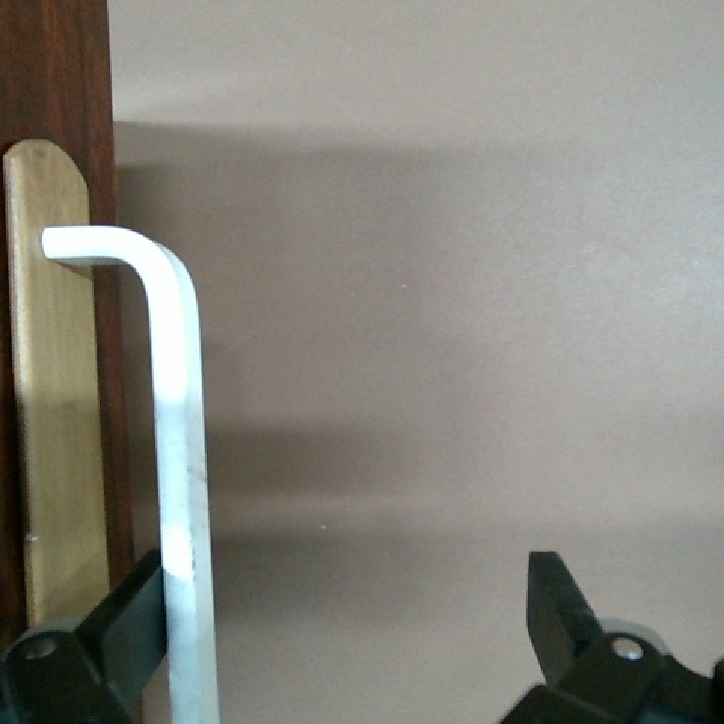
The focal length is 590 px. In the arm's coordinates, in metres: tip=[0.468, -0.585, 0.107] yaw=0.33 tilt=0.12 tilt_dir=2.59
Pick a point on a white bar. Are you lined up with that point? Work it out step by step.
White bar: at (73, 245)
Spot straight below the gripper: (391, 499)
Offset right in the picture ≈ -0.060 m
Offset up in the picture ≈ 0.093 m
Picture right, in the arm's axes = (cos(yaw), sin(yaw)) = (cos(0.33), sin(0.33)) = (0.946, 0.324)
Picture up, in the arm's axes = (-sin(yaw), cos(yaw)) = (-0.324, 0.946)
Move = offset right × picture right + offset up × picture up = -0.060 × (0.946, 0.324) + 0.093 × (-0.324, 0.946) = (-0.087, 0.069) m
New position = tip + move = (0.468, -0.585) + (-0.087, 0.069) = (0.381, -0.516) m
Distance to move = √((-0.087)² + 0.069²) = 0.111 m
Lined up (within 0.02 m)? 0.111 ≥ 0.02, so no
